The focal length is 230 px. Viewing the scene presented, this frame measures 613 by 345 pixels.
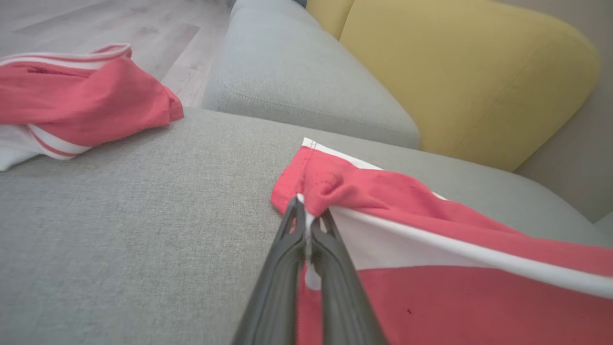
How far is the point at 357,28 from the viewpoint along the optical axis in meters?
1.162

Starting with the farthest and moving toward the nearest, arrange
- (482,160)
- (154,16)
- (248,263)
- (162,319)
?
(154,16) → (482,160) → (248,263) → (162,319)

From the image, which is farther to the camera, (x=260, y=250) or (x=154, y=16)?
(x=154, y=16)

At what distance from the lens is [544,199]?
45.1cm

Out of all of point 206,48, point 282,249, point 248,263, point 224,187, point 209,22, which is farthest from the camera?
point 209,22

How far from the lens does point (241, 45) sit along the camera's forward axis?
25.46 inches

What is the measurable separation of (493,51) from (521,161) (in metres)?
0.350

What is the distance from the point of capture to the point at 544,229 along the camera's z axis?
0.341 metres

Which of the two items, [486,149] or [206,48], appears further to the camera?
[206,48]

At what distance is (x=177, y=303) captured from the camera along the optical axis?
13.8 centimetres

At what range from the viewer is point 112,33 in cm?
127.7

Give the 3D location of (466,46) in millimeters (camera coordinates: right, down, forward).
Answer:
(416, -357, 590)

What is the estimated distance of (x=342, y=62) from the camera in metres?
0.797

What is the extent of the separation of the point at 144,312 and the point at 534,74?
0.751 meters

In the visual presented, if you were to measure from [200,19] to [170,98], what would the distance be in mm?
2334

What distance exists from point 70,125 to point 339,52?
3.106ft

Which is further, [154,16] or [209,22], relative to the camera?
[209,22]

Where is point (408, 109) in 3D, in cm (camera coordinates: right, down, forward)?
(32.9, -24.1, 75.3)

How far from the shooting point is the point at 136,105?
0.221 meters

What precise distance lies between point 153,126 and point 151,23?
6.429 feet

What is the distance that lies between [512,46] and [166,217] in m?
0.725

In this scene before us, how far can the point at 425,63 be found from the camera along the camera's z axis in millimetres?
715

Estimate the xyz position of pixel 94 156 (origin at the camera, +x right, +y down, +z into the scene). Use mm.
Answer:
(-187, -24, 199)
